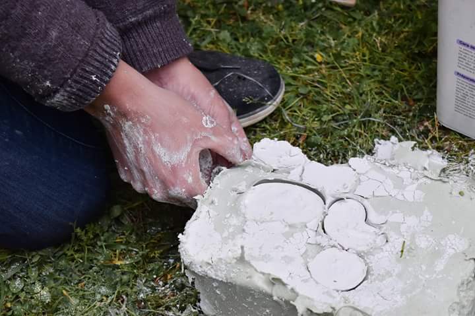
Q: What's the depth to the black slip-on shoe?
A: Approximately 1.34 meters
